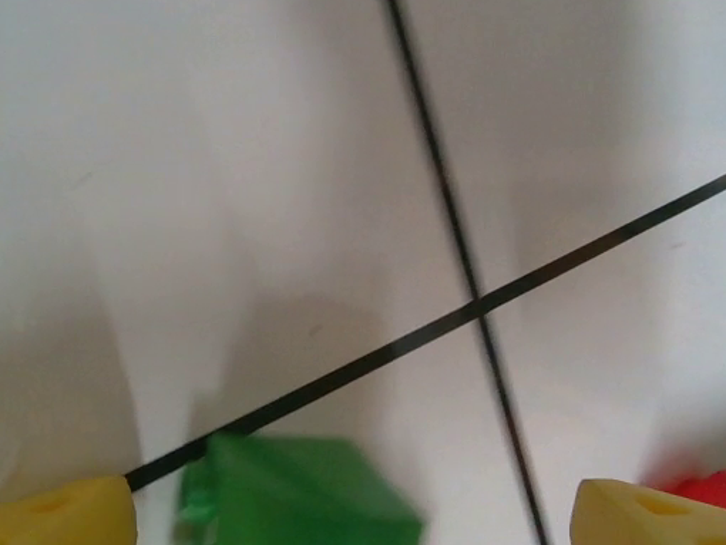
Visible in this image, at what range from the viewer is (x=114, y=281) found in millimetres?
91

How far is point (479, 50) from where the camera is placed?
11.3 cm

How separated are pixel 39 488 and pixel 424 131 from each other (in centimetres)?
9.3

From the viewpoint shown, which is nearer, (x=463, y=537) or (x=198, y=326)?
(x=198, y=326)

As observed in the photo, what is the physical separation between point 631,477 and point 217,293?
4.69 inches

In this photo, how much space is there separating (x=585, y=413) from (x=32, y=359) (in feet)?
0.395

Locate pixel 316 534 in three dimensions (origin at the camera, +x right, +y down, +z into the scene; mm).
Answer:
(-7, 38, 80)

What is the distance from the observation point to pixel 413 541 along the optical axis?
8.4 cm

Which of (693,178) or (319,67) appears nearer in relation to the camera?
(319,67)

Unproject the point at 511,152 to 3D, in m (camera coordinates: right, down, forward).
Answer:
(0.031, -0.025, 0.119)

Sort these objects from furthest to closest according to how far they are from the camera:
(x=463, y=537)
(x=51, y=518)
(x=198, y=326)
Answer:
(x=463, y=537), (x=198, y=326), (x=51, y=518)

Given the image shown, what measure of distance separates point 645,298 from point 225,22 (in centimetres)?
11.4

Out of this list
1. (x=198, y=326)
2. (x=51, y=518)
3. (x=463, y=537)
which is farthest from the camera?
(x=463, y=537)

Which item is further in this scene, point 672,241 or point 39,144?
point 672,241

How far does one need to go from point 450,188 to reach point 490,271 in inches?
0.79

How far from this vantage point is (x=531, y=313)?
127mm

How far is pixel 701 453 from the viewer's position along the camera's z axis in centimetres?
15.7

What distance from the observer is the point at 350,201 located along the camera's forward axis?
10.6 cm

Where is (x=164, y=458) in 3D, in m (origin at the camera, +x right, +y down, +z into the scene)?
(-0.035, 0.033, 0.098)

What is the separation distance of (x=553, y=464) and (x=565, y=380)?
0.069 feet

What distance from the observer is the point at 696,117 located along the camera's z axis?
0.456 ft

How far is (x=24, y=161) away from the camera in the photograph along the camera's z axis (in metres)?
0.084

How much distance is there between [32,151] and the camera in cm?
8.4
